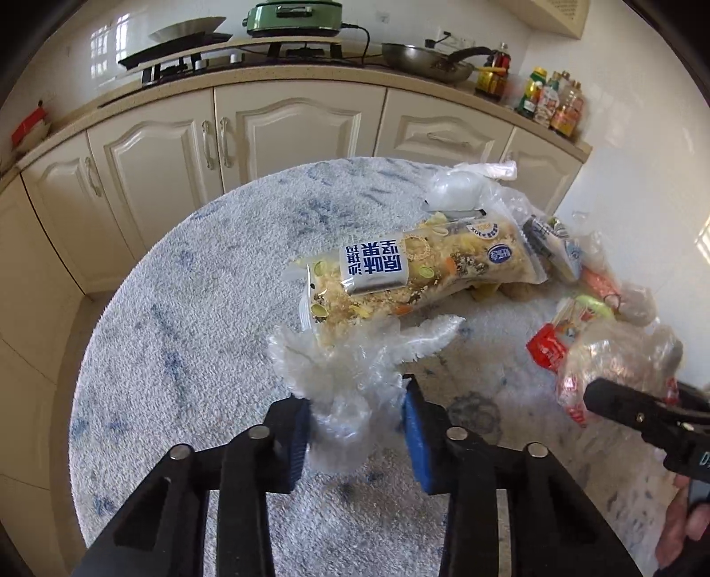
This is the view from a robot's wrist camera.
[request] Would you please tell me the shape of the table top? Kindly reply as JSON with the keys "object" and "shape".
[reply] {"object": "table top", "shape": "round"}
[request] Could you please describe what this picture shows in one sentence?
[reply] A black gripper holds a crumpled clear plastic bag over a round table with packaged food on it, in a kitchen with cream cabinets, pans and bottles in the background.
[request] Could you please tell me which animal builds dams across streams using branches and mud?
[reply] Beavers build dams across streams using branches and mud.
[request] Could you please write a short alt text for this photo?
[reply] Gripper jaws around crumpled clear plastic on a kitchen table scattered with packaged food.
[request] Tell me how far it is between point [175, 253] and the round table near [187, 311]. (Unit: cm) Just the number.
[reply] 6.2
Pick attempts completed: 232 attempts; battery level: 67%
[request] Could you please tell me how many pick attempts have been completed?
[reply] 232 attempts
